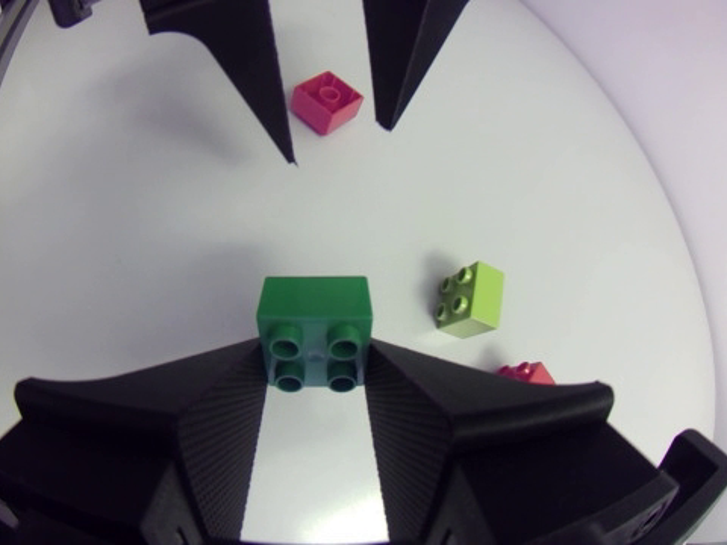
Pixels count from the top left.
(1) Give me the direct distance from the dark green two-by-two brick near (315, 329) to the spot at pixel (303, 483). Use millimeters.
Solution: Estimated: 92 mm.
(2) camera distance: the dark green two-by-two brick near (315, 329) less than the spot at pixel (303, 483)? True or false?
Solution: true
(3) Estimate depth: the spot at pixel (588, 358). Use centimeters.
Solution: I'd say 22.4 cm.
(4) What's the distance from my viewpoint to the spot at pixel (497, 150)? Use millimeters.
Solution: 257 mm from the camera.
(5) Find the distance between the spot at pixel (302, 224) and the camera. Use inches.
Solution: That's 7.0 in.
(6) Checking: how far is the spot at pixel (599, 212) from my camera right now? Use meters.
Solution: 0.292 m.
